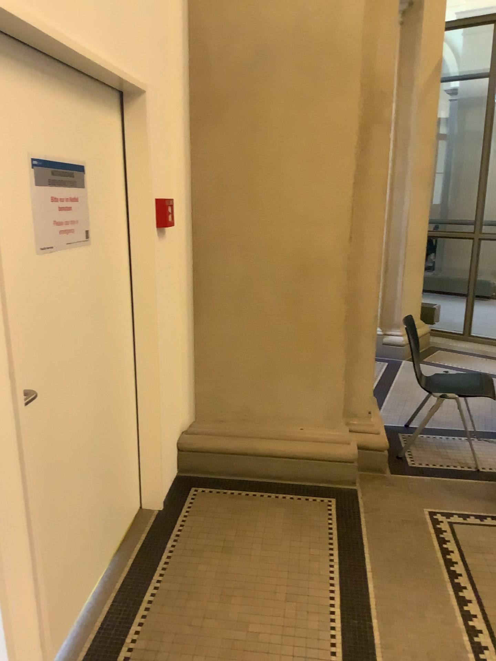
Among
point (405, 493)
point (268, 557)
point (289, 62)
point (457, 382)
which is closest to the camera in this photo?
point (268, 557)

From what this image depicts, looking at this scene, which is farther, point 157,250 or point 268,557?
point 157,250

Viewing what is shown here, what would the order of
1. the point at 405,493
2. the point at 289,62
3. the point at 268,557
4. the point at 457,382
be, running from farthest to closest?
the point at 457,382 > the point at 405,493 > the point at 289,62 > the point at 268,557

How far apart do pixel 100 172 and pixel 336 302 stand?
4.54 ft

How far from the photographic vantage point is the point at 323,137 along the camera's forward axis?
108 inches

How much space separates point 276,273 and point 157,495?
135 centimetres

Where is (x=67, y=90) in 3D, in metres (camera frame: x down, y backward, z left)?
(-0.78, -1.85, 0.60)

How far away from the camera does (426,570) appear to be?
2355 mm

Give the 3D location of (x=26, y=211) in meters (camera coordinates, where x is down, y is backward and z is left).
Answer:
(-0.32, -1.56, 0.63)

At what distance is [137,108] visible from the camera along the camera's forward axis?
2.42 metres

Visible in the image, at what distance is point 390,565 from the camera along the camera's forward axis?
2391 millimetres

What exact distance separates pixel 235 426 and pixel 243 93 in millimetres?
1789

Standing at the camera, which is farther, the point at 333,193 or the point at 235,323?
the point at 235,323

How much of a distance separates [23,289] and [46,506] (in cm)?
73

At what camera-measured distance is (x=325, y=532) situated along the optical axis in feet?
8.63

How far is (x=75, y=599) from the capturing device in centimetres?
205

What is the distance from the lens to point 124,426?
259 centimetres

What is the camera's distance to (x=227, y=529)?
264 cm

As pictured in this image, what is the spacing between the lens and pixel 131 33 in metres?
2.17

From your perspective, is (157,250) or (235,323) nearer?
(157,250)

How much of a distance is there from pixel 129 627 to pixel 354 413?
5.49ft

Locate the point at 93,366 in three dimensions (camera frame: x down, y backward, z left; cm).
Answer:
(17, -217, 61)

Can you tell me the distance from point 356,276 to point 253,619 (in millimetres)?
1773
